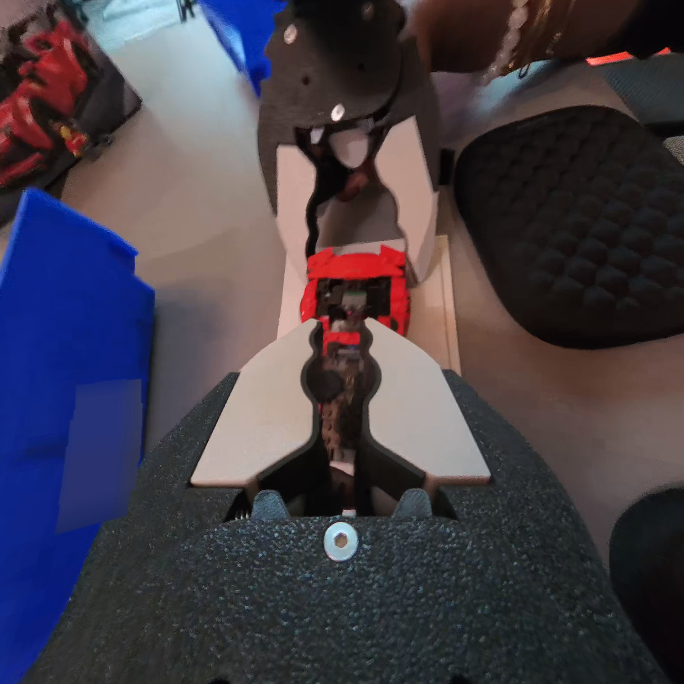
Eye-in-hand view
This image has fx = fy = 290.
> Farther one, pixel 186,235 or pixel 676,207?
It's pixel 186,235.
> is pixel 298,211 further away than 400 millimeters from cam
Nope.
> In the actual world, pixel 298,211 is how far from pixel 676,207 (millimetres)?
227 millimeters
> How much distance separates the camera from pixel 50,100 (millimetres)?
It's about 321 millimeters away.
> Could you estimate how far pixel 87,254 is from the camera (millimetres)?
The camera is 186 millimeters from pixel 87,254.
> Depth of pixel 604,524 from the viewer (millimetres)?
141 millimeters.
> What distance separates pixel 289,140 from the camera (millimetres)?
I'd estimate 173 millimeters.
